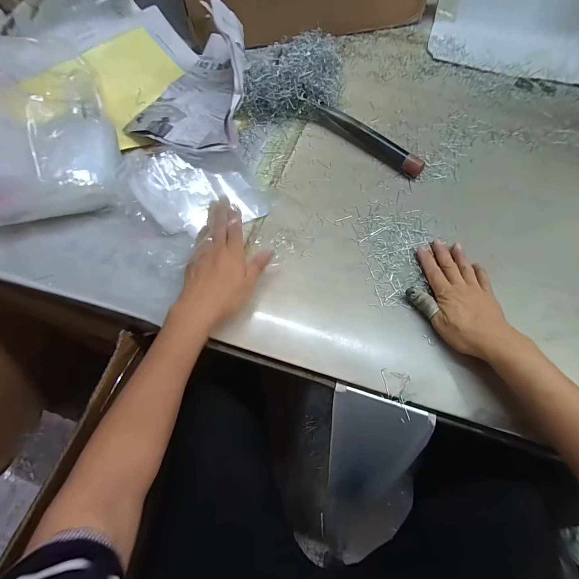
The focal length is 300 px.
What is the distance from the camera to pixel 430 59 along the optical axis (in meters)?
0.670

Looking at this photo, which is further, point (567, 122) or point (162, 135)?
point (567, 122)

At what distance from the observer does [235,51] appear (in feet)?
1.514

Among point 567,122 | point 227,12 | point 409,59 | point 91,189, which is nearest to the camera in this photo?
point 91,189

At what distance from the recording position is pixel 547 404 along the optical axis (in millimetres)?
285

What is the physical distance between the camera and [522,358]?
1.007ft

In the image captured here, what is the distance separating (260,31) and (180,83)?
0.236 meters

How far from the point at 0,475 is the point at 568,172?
1.219m

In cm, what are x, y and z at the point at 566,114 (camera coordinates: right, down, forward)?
(54.1, -34.1, 58.7)

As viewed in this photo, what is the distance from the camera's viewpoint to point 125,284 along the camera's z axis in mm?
403

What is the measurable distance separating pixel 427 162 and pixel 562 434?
432 millimetres

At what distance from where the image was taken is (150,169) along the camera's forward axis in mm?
468

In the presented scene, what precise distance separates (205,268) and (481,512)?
59.2 cm

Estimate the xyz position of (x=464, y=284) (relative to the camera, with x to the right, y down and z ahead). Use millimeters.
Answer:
(224, -6, 384)

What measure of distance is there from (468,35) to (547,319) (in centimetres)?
69.6

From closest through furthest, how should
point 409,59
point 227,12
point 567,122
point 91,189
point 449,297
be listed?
point 449,297 → point 91,189 → point 227,12 → point 567,122 → point 409,59

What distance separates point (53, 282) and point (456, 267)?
535 millimetres

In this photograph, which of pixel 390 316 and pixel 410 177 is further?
pixel 410 177

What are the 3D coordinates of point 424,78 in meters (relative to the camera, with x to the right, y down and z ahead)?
(0.286, -0.445, 0.641)

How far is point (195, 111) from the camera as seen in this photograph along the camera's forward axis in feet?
1.677

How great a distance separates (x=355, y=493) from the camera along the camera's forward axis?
0.388m

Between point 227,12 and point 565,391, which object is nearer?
point 565,391

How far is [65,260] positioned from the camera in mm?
418
